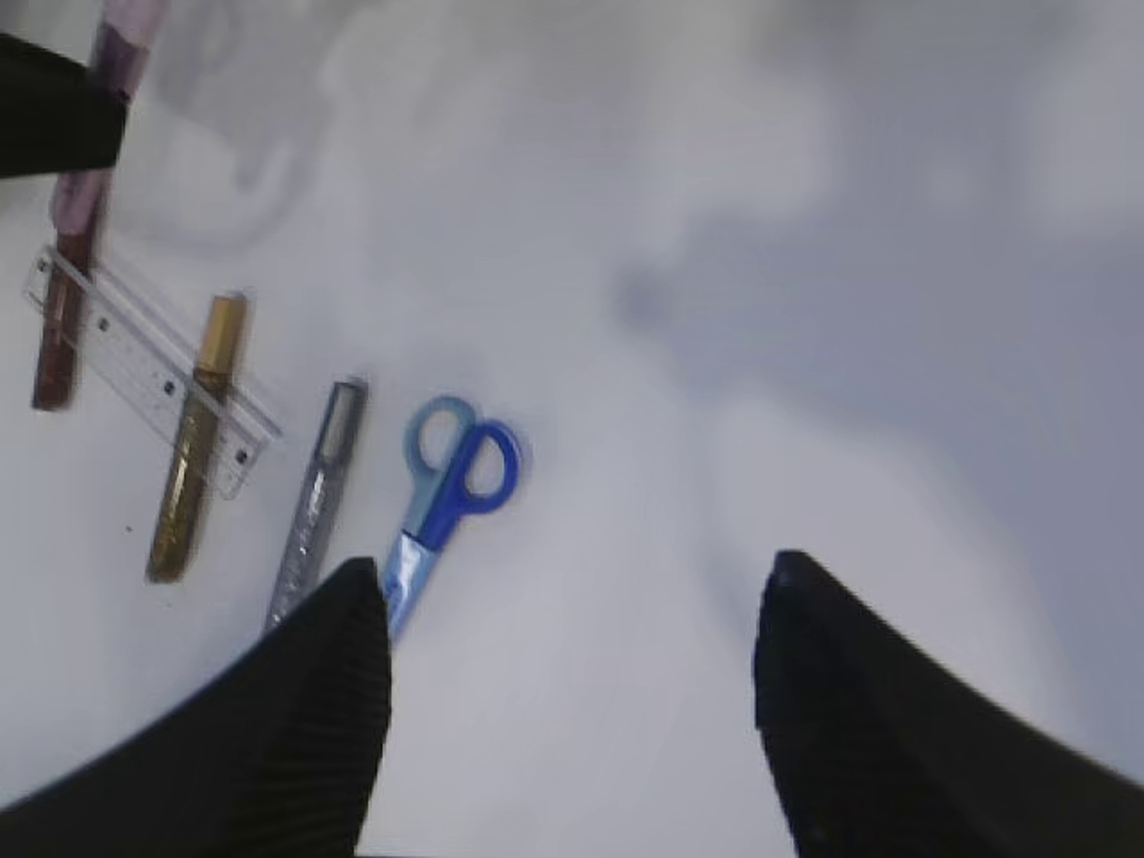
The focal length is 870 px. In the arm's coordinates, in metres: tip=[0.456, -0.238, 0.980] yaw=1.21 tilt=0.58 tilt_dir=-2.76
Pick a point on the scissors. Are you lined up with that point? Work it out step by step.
Scissors: at (442, 501)
Where the gripper would land: (787, 463)
Error right in the picture: about -0.132 m
Error up in the picture: about -0.019 m
Picture right, in the arm's axes = (cos(yaw), sin(yaw)) = (cos(1.21), sin(1.21)) = (0.353, 0.936)
Picture up, in the arm's axes = (-sin(yaw), cos(yaw)) = (-0.936, 0.353)
Move = error right * picture right + error up * picture up = -0.132 * (0.353, 0.936) + (-0.019) * (-0.936, 0.353) = (-0.029, -0.130) m
Goal = tip + move = (0.456, -0.238) + (-0.029, -0.130) = (0.427, -0.368) m
Distance to move = sqrt((-0.029)^2 + (-0.130)^2) = 0.133 m
Lined up (within 0.02 m)? 0.133 >= 0.02, so no
